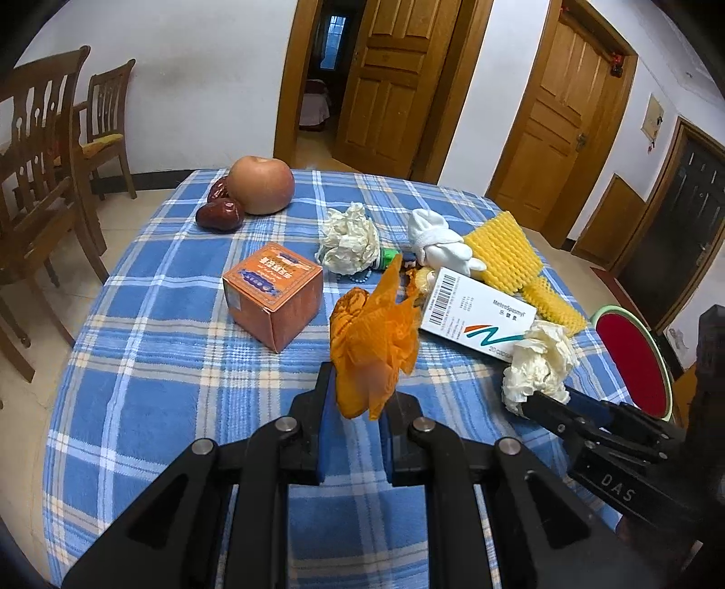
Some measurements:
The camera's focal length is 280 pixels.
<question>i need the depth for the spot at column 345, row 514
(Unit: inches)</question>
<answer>Roughly 4in from the viewpoint.</answer>
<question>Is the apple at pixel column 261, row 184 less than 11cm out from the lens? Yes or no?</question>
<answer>No.</answer>
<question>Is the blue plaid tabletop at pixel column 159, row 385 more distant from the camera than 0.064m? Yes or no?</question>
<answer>Yes.</answer>
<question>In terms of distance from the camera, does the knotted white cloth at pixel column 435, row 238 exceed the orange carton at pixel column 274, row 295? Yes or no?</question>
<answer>Yes.</answer>
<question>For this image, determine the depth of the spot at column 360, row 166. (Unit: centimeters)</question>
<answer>Maybe 201cm.</answer>
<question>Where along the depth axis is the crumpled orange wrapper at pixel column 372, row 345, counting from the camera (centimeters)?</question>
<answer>Around 9cm.</answer>
